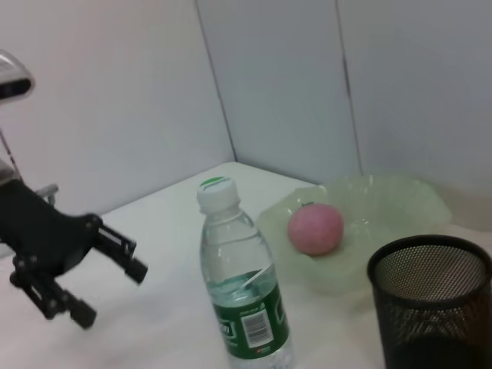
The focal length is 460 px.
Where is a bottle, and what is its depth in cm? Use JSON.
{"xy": [238, 268], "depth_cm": 36.4}
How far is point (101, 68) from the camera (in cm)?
83.8
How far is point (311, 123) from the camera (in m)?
0.726
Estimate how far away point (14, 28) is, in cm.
75.3
